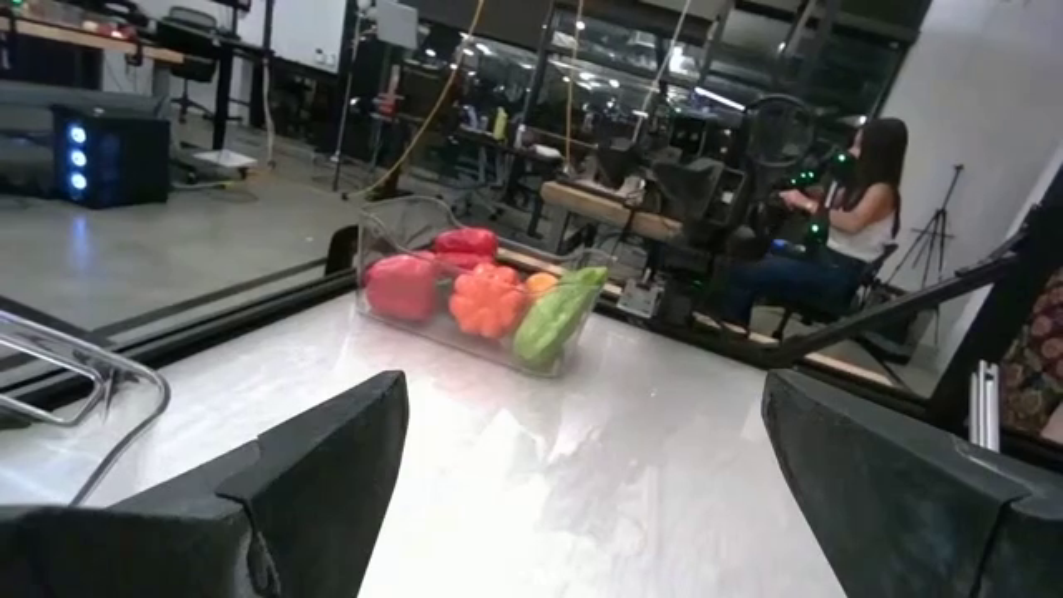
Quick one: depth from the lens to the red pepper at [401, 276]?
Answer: about 54.1 centimeters
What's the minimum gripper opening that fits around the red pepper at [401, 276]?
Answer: about 7.2 centimeters
